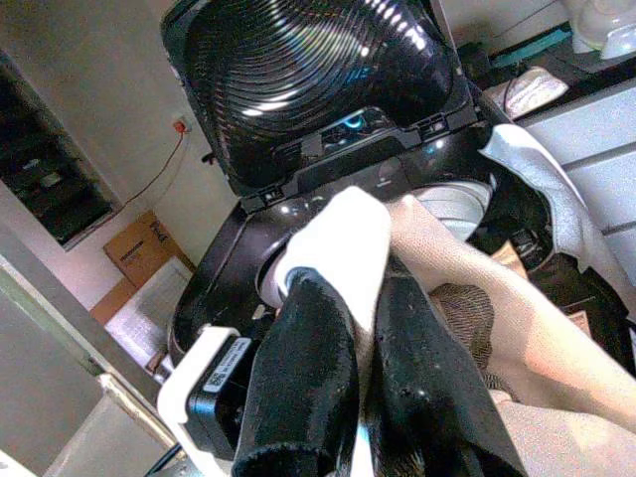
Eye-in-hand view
Prompt: Estimate the distance between the camera and point (x=551, y=290). In metres, please.
Response: 0.403

Prompt: Which is closer to where the photo was taken from, point (x=405, y=168) or point (x=422, y=314)?
Response: point (x=422, y=314)

Prompt: Pick the farther one: point (x=375, y=154) or point (x=599, y=44).
Response: point (x=599, y=44)

Prompt: Find the depth of point (x=260, y=82). In metres, please.
Response: 0.705

